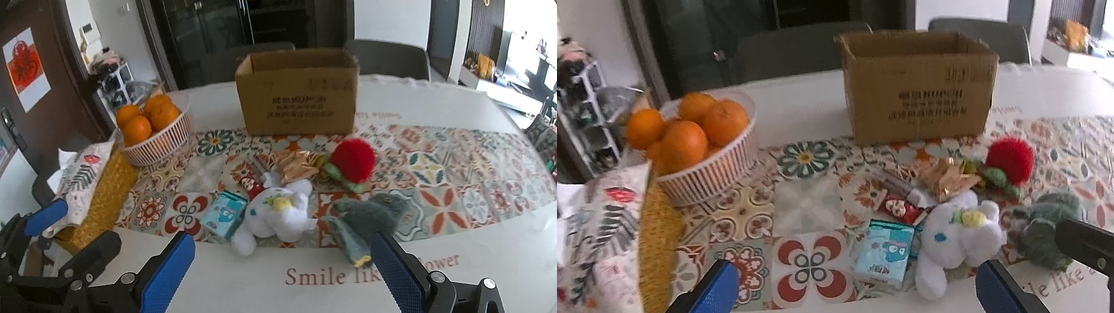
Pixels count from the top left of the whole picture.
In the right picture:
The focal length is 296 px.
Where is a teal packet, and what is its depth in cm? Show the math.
Location: (884, 251)
Edge pixels: (857, 247), (908, 258)
Span in pixels = sqrt((908 - 857)^2 + (258 - 247)^2) = 52 px
Real span: about 5.6 cm
Depth = focal length * real span / span in pixels = 296 * 5.6 / 52 = 31.9 cm
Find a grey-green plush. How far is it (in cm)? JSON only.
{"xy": [1049, 231], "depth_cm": 27.5}
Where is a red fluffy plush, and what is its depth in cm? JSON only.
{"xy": [1009, 159], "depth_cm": 36.3}
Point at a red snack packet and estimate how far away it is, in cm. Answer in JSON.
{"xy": [899, 210], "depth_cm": 36.2}
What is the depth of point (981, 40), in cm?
77.3
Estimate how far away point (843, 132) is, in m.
0.519
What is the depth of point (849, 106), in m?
0.497
